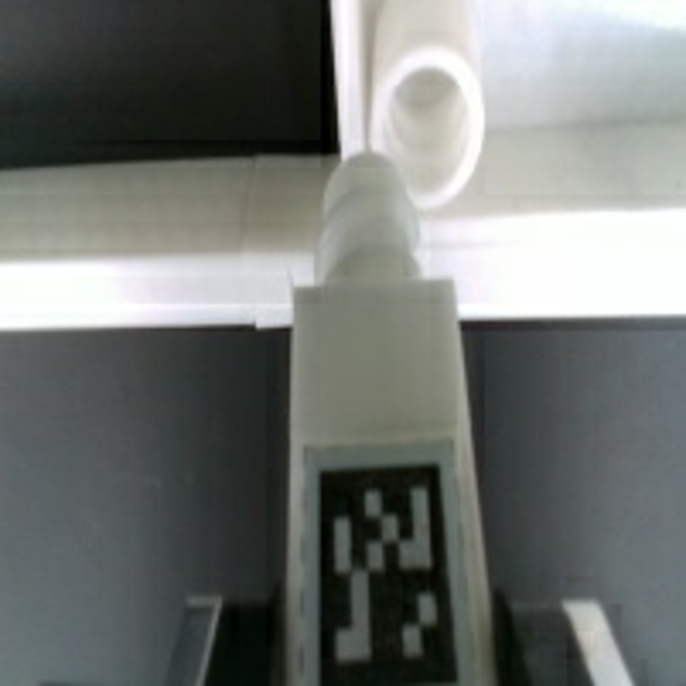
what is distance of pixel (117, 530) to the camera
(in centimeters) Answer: I'd estimate 33.8 cm.
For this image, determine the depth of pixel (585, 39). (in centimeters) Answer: Around 16.8 cm.
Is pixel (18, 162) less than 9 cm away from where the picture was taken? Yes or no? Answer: no
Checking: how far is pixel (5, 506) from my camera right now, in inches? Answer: 13.2 in from the camera.
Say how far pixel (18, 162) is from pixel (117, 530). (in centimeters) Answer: Around 16.3 cm, point to point.
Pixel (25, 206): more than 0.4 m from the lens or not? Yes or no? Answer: no
